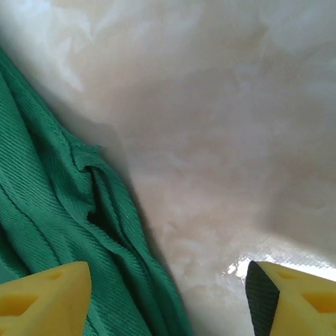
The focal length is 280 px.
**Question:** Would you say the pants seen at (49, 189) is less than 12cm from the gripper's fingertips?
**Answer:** yes

